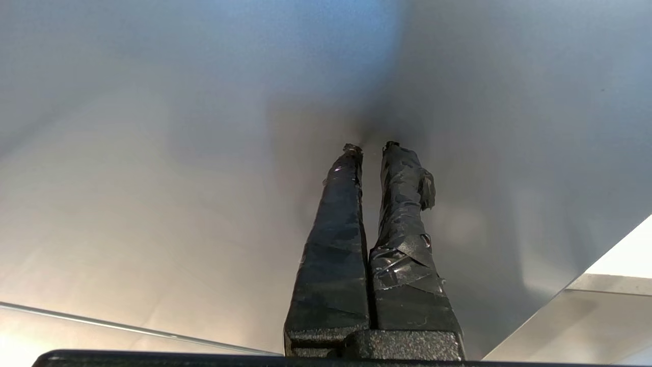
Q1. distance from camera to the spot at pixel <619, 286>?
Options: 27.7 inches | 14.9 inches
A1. 14.9 inches

